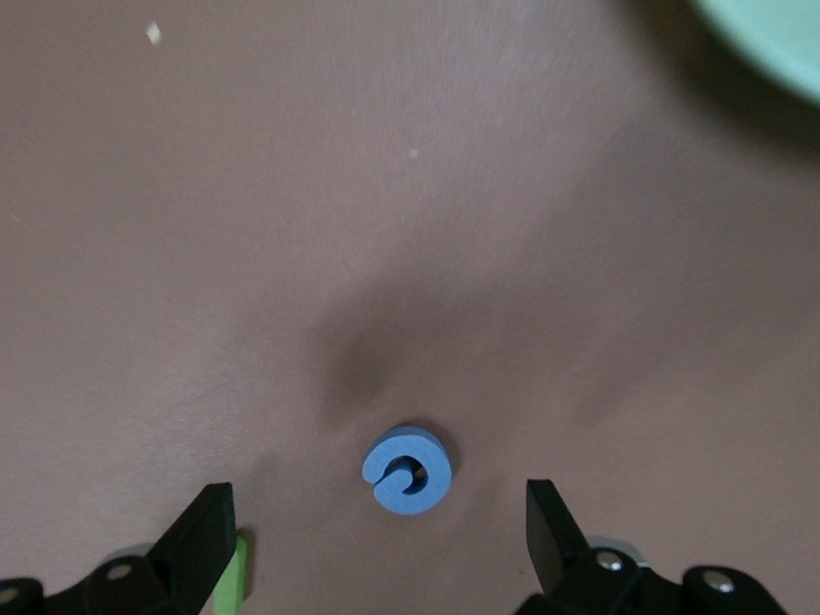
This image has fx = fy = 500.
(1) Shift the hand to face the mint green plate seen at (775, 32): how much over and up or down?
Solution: 0.117 m right, 0.142 m up
